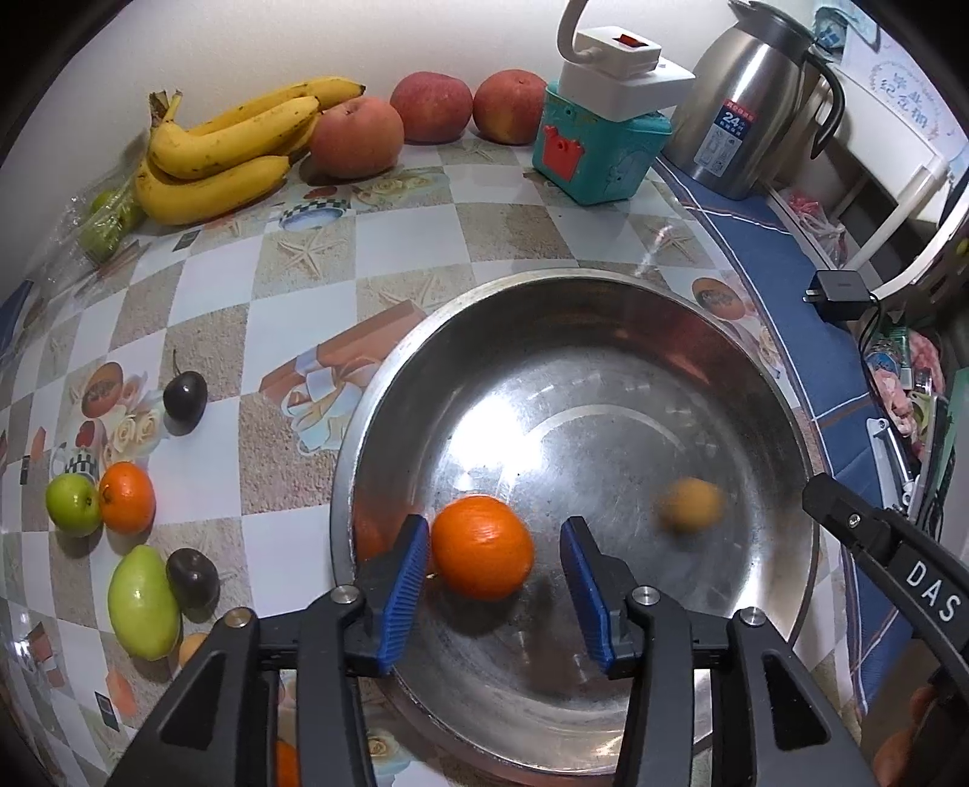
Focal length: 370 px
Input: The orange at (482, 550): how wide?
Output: 3.3 cm
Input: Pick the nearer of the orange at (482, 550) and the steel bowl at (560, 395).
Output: the orange
